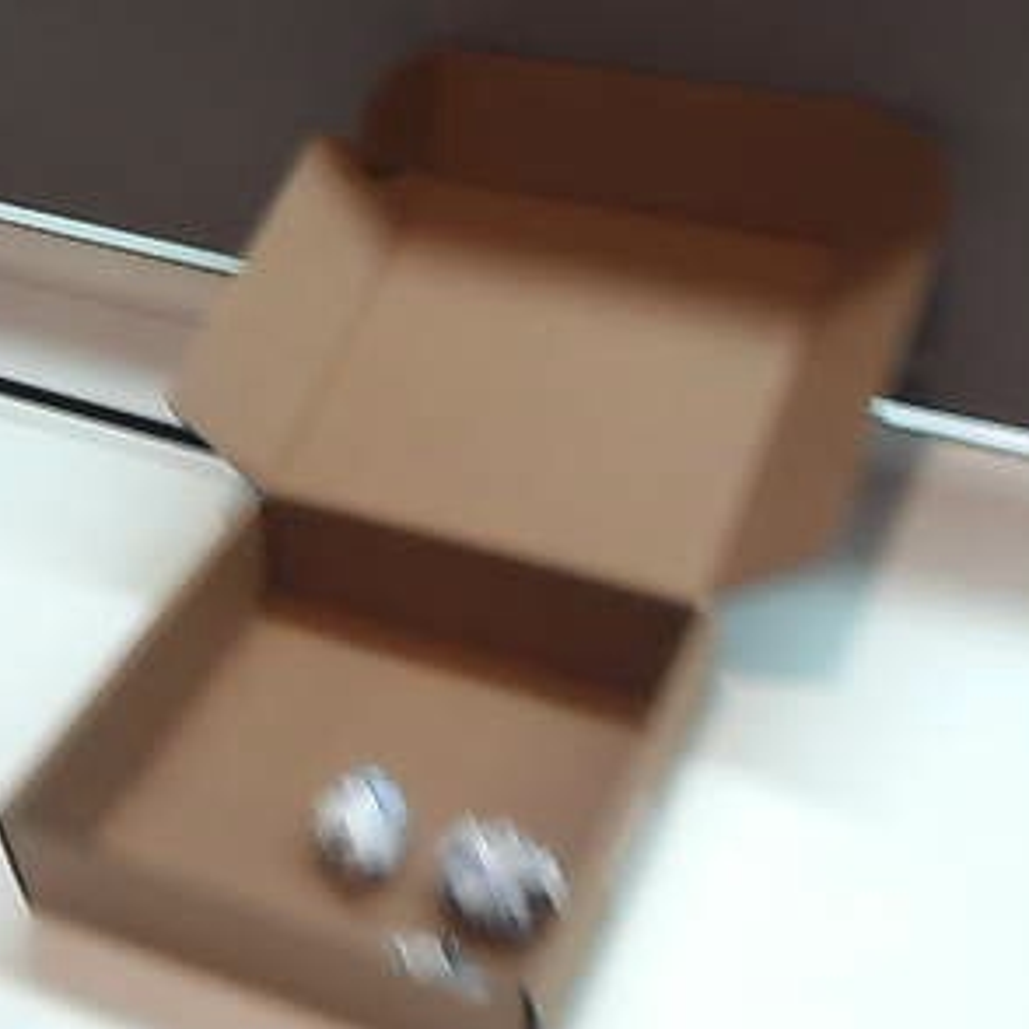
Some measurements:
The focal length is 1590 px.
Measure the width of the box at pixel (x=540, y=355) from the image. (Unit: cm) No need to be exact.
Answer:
around 24 cm
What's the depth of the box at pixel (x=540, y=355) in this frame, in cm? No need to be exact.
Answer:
around 68 cm
